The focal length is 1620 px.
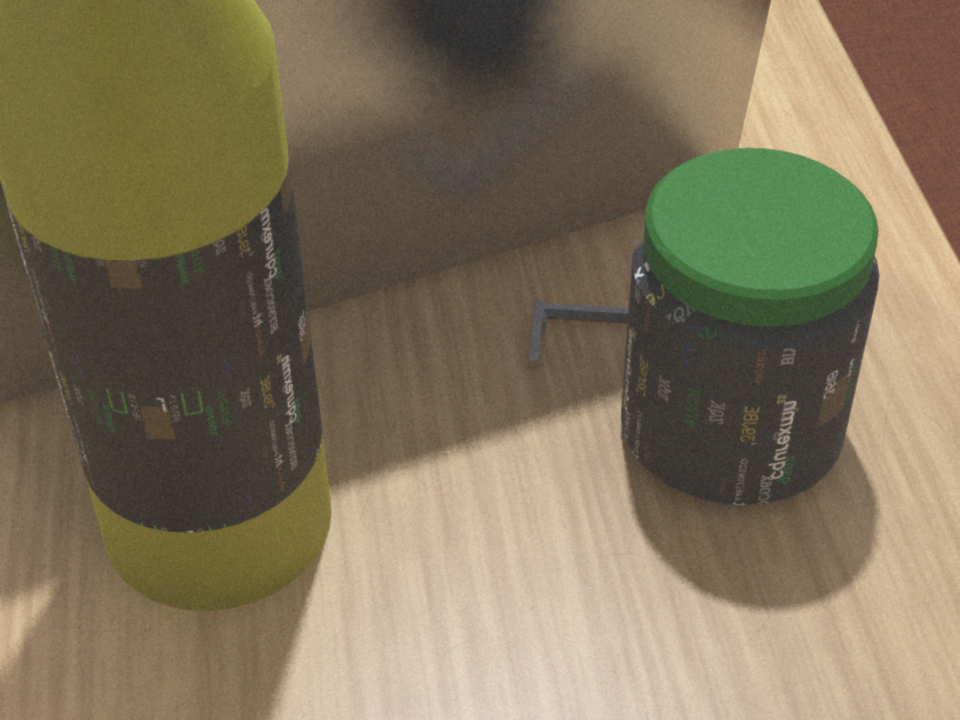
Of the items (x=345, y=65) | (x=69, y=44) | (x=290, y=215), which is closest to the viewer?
(x=69, y=44)

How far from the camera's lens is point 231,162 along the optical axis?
0.403 meters

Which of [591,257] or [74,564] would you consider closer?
[74,564]

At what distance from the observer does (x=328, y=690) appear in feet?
1.623

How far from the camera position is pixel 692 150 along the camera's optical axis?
2.077 ft

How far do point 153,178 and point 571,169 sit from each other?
0.814ft

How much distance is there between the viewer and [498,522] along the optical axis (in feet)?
1.772

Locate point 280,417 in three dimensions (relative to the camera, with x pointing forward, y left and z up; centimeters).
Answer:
(47.3, 5.8, -1.7)

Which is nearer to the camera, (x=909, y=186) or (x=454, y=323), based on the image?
(x=454, y=323)

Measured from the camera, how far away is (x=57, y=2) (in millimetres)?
372

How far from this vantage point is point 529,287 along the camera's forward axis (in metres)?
0.621

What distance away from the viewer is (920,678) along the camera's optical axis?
49.5 cm

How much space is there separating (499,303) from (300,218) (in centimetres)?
8.8

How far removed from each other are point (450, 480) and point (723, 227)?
0.432 feet

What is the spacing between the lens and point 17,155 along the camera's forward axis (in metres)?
0.396

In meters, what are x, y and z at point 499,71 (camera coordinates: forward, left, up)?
(0.556, -0.007, 0.099)

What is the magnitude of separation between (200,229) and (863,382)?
0.276 meters
